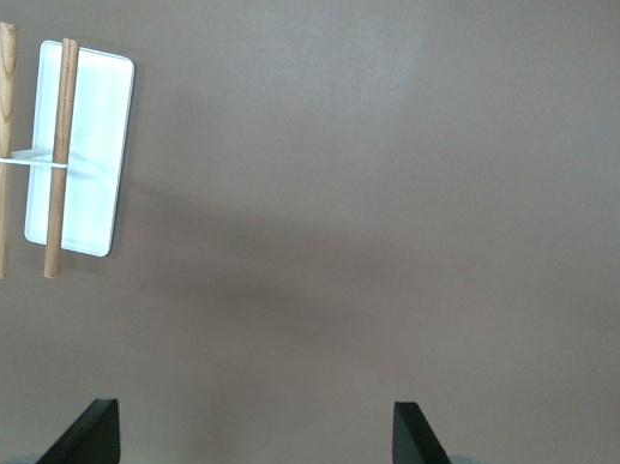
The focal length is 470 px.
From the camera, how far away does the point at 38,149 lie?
532mm

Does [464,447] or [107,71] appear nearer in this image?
[107,71]

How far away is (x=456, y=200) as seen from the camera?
1.865 feet

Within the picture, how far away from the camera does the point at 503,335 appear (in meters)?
0.610

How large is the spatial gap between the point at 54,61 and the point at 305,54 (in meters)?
0.285

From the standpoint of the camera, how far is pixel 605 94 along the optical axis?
1.784ft

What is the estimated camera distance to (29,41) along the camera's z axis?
513 millimetres

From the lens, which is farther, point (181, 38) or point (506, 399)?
point (506, 399)

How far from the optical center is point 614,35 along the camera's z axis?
1.738 feet

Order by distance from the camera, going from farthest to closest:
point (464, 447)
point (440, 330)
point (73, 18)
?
point (464, 447)
point (440, 330)
point (73, 18)

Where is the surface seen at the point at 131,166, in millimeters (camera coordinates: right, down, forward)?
(-215, -79, 548)

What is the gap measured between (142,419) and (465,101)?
58.6 centimetres

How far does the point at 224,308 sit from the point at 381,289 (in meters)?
0.202

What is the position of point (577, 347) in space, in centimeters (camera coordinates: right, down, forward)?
(34.8, 15.0, 61.6)

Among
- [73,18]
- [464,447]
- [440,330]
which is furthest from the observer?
[464,447]

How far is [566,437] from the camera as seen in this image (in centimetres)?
64.7

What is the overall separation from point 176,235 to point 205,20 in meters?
0.252

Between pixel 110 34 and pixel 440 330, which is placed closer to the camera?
pixel 110 34

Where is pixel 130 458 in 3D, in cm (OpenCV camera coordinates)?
(-25.6, 32.2, 64.2)

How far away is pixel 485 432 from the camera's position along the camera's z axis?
643mm

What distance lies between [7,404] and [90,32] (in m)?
0.507

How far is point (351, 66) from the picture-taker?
0.530 m

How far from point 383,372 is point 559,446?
27.3 centimetres
